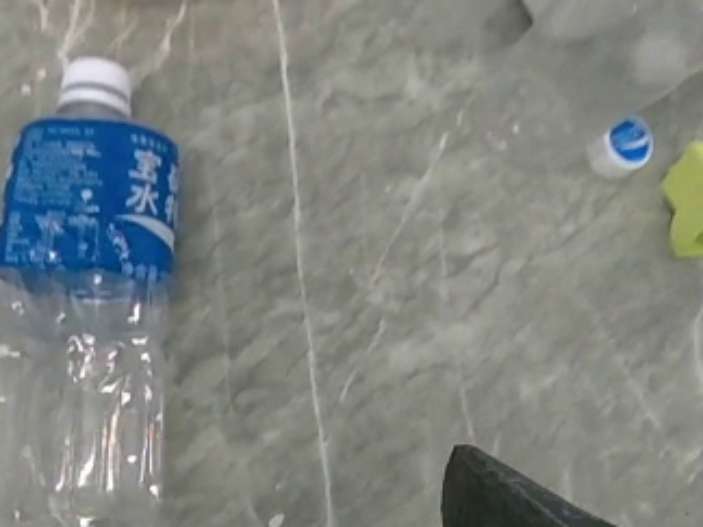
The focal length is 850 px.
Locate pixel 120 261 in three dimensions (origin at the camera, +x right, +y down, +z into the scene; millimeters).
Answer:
(-90, -1, 325)

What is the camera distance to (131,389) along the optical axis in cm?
36.4

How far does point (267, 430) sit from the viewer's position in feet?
1.25

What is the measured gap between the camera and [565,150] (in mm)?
475

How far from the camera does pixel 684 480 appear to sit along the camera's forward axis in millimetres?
456

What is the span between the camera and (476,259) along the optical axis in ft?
1.45

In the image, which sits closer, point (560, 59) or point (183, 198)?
point (183, 198)

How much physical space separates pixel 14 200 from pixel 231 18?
0.16 m

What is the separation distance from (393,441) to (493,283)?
98mm

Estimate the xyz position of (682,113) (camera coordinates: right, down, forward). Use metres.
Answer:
(0.182, -0.082, 0.514)

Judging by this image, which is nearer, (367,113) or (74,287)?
(74,287)

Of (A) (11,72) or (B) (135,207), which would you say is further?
(A) (11,72)

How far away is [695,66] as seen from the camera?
379mm

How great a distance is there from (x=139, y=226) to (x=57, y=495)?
0.12m

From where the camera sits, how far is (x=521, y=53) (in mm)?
471

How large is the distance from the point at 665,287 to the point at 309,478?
225 millimetres

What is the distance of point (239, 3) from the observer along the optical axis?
43.1 cm

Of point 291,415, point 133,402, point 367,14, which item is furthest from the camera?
point 367,14

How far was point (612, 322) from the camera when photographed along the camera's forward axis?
0.46 meters

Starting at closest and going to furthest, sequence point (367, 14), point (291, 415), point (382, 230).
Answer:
point (291, 415) → point (382, 230) → point (367, 14)

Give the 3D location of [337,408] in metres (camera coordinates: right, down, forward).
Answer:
(-0.007, 0.068, 0.396)

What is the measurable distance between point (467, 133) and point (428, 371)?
12.8 centimetres

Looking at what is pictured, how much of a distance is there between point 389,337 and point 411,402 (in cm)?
3.3
